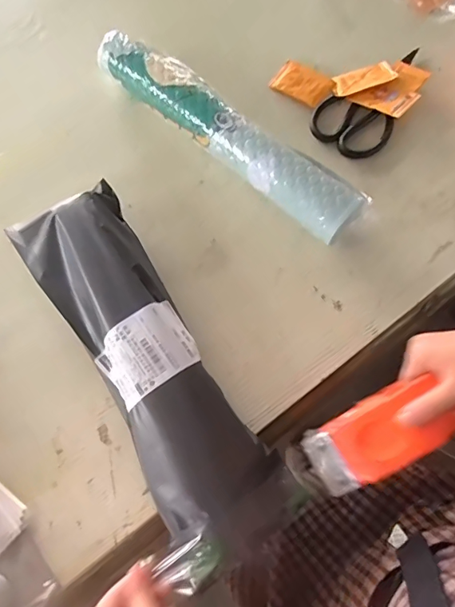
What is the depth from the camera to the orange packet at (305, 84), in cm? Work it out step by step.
Edge pixels: (278, 71), (329, 96)
Real size across the line of sight ≈ 7.9 cm
Apparent size = √((329 − 278)² + (96 − 71)²) = 57 px
Focal length ≈ 460 px
Depth = focal length × real size / apparent size = 460 × 7.9 / 57 = 63.8 cm
